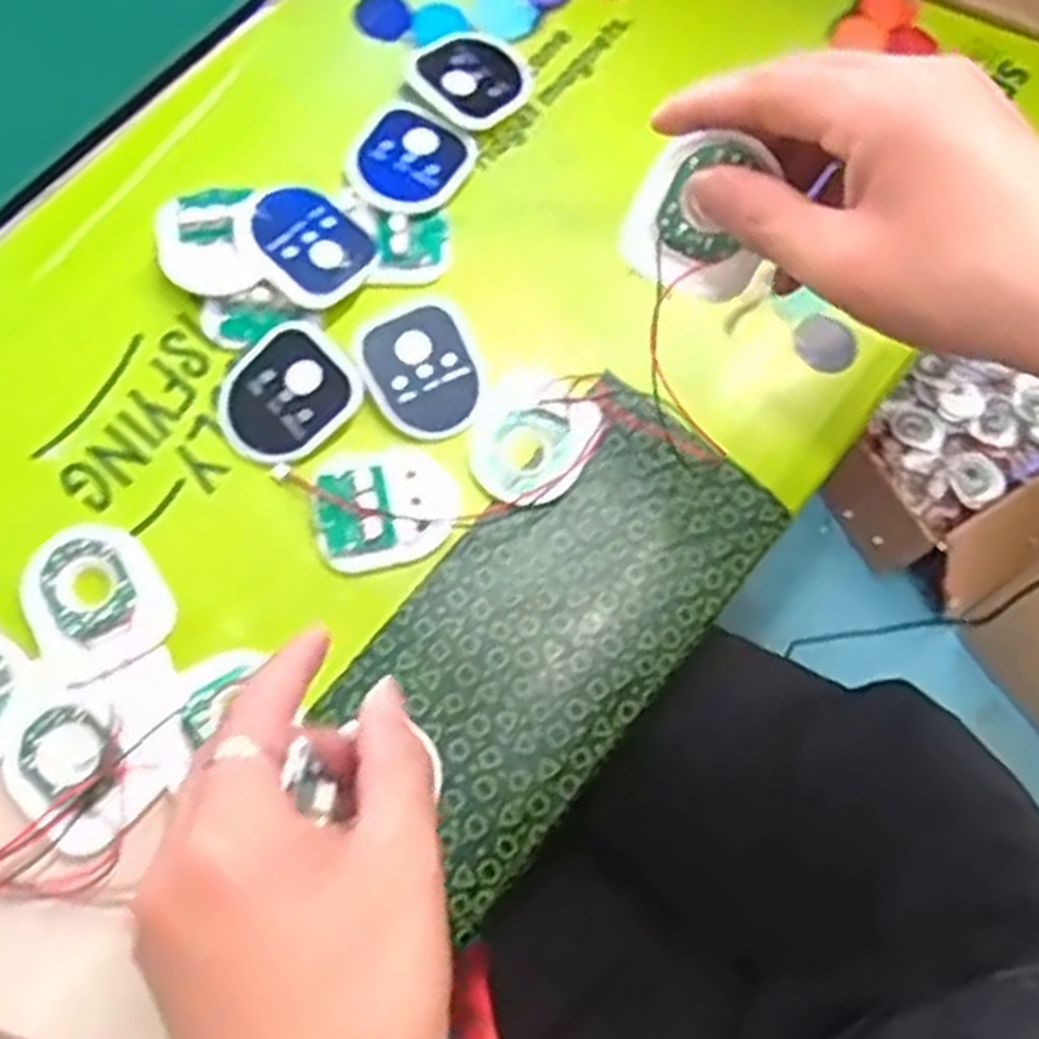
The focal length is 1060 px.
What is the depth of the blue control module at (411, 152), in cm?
47.5
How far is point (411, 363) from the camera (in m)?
0.44
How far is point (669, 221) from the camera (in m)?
0.36
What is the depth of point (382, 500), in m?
0.43
